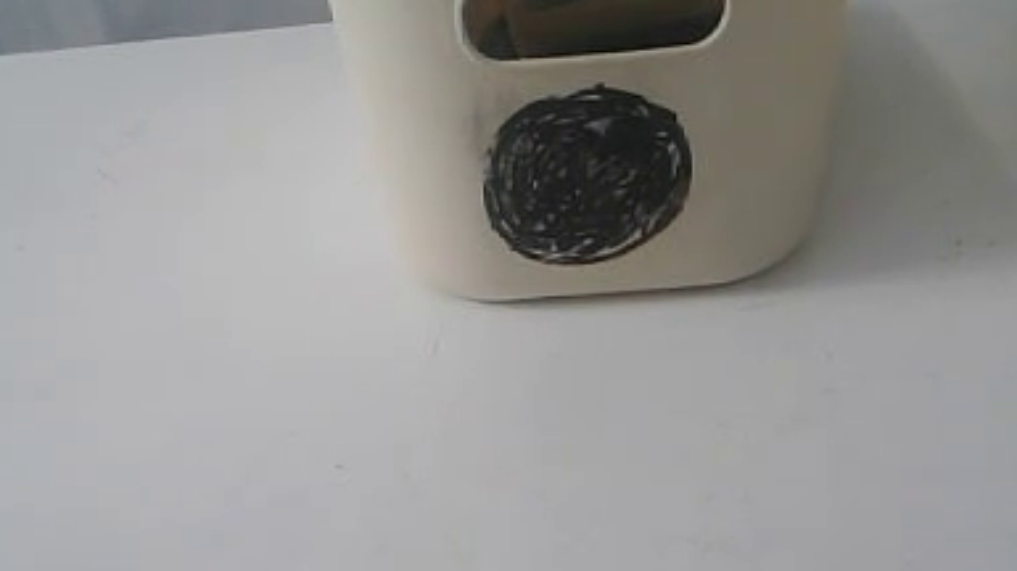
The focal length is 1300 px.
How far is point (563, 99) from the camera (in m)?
0.360
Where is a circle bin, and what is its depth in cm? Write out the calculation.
Position in the image: (593, 64)
Endpoints: (350, 76), (836, 76)
Apparent size = 836 - 350 = 486 px
Physical size ≈ 13.9 cm
Distance from the camera = focal length * physical size / apparent size = 1300 * 13.9 / 486 = 37.2 cm
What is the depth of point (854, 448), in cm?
35.1
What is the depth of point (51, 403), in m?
0.406
